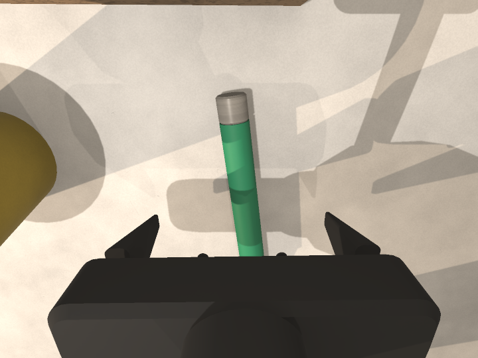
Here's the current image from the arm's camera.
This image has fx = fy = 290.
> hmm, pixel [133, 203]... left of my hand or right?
left
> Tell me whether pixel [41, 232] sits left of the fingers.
yes
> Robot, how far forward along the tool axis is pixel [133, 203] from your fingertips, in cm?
around 1.9 centimeters
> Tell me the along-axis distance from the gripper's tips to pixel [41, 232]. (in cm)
around 2.0 centimeters
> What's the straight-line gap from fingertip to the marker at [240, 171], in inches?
around 1.3 inches
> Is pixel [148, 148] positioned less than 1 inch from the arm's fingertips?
no
